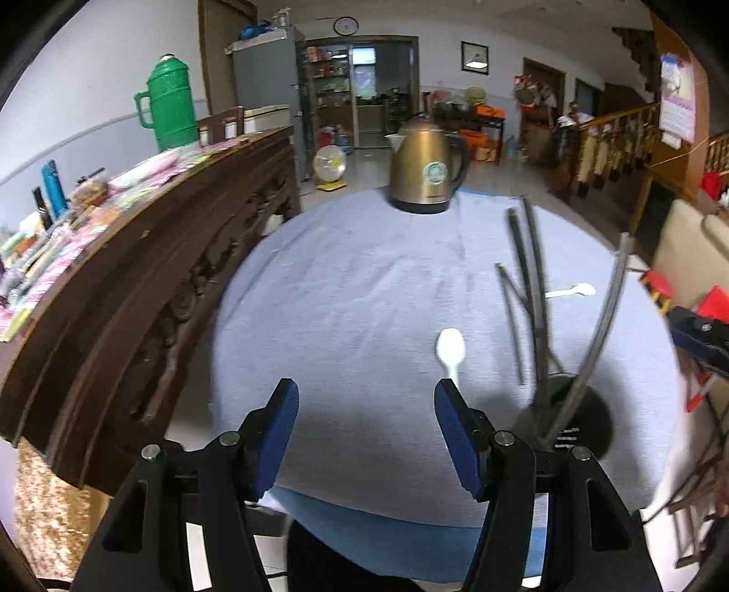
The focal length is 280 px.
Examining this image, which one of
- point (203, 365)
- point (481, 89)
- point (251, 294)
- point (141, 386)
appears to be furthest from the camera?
point (481, 89)

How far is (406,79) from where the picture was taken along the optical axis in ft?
11.08

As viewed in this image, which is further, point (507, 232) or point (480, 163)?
point (480, 163)

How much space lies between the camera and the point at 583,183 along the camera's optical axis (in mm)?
2206

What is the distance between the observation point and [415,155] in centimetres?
53.3

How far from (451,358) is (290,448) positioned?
0.670ft

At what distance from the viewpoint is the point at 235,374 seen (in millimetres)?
316

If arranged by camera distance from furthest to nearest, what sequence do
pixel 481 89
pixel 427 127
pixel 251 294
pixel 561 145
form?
pixel 481 89 → pixel 561 145 → pixel 427 127 → pixel 251 294

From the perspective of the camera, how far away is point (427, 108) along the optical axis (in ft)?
11.09

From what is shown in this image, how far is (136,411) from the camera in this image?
0.22m

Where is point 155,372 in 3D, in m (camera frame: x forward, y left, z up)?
(0.269, 0.256, -0.073)

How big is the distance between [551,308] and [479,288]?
0.13 metres

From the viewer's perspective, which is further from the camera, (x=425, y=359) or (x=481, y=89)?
(x=481, y=89)

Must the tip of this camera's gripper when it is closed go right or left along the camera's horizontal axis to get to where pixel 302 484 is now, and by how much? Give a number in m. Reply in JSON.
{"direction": "left", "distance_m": 0.056}

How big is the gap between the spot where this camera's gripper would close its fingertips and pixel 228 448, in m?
0.07

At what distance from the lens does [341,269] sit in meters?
0.46

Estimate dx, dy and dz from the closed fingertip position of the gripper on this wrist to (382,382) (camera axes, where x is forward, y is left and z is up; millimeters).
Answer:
(172, -21, -42)

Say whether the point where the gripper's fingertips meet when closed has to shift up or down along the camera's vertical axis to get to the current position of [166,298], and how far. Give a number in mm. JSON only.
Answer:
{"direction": "up", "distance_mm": 53}

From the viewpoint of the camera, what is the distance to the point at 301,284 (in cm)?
43.6

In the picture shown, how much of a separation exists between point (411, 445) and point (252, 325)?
26.4cm

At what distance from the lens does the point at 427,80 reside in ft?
10.32

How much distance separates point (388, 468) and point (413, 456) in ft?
0.09

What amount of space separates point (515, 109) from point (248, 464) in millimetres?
5366

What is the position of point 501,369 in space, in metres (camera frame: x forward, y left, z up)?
(0.302, -0.165, -0.067)

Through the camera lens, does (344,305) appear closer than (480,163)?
Yes

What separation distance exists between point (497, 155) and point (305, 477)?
456.4 centimetres

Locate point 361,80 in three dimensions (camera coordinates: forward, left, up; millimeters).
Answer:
(3426, 45, 3811)
